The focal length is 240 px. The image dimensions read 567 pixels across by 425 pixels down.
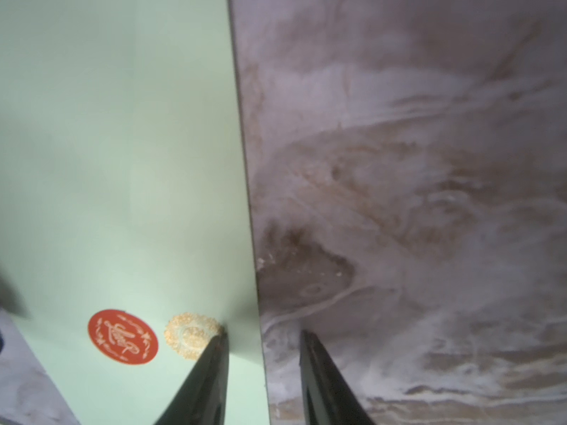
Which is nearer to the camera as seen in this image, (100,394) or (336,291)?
(336,291)

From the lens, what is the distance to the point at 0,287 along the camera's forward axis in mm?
89

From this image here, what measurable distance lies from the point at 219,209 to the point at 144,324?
61 millimetres

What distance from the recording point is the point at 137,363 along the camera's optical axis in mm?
104

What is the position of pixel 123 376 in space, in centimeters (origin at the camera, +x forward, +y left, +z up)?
(10.9, 7.7, -7.4)

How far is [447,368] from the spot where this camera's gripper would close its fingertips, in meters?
0.071

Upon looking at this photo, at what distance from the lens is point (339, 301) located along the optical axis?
0.087 meters

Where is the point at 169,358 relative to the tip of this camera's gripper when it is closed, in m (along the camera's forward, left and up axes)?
(0.007, 0.044, -0.010)

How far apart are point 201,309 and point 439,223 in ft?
0.280

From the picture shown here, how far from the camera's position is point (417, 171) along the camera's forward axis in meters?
0.068

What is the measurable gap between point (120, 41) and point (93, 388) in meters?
0.147

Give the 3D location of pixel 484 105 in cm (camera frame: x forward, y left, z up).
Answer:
(6.1, -4.8, 2.4)

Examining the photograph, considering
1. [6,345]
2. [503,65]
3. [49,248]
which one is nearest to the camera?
[503,65]

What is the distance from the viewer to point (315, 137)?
65mm

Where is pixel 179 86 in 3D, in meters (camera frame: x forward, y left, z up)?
(0.060, 0.027, 0.030)

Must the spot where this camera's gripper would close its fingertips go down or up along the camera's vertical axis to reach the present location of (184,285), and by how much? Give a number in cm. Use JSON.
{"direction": "up", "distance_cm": 2.5}

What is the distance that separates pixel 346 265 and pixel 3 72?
0.111 meters

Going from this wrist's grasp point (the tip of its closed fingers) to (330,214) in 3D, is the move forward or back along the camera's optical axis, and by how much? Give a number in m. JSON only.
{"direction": "back", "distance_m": 0.022}

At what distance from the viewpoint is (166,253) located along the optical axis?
80mm

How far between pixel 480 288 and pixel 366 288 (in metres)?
0.035

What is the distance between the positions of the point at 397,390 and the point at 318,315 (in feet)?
0.169

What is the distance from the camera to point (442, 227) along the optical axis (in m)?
0.074

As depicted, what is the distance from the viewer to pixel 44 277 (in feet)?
0.282

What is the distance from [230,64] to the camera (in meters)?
0.058

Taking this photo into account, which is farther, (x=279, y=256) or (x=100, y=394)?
(x=100, y=394)

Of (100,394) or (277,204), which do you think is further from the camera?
(100,394)

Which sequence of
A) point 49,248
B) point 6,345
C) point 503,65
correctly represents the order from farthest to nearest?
point 6,345 > point 49,248 > point 503,65
